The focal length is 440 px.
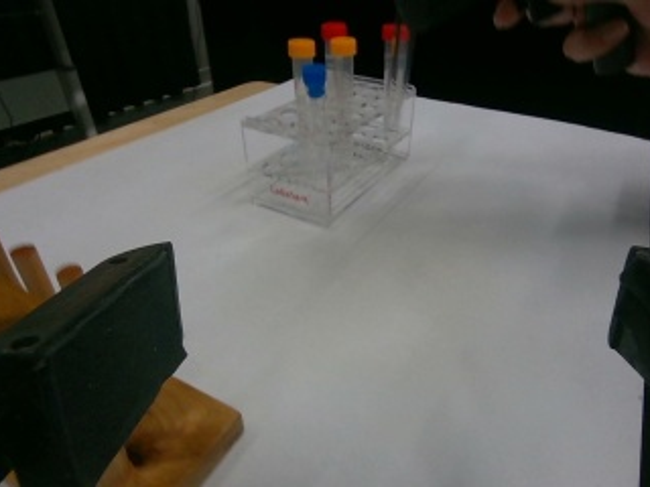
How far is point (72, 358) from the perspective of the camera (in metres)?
0.060

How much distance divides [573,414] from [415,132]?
0.371 metres

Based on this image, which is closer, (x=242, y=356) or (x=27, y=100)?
(x=242, y=356)

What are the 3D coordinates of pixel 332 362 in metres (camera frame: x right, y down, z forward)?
(0.004, 0.064, 0.239)

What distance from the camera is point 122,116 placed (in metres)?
2.281

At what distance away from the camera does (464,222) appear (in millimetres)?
352

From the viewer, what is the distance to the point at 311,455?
7.72 inches

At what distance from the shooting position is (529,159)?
44.7cm

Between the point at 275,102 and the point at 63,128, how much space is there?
1894 mm

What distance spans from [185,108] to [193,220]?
0.348 m

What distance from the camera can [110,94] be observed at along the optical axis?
2218 mm

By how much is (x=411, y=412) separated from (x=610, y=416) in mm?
98

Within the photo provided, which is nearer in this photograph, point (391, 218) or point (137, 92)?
point (391, 218)

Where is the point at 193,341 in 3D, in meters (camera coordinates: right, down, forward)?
(-0.074, 0.056, 0.254)

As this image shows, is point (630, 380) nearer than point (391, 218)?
Yes

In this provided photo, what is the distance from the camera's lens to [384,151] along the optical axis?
1.376 feet

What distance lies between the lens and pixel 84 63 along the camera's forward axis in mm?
2073
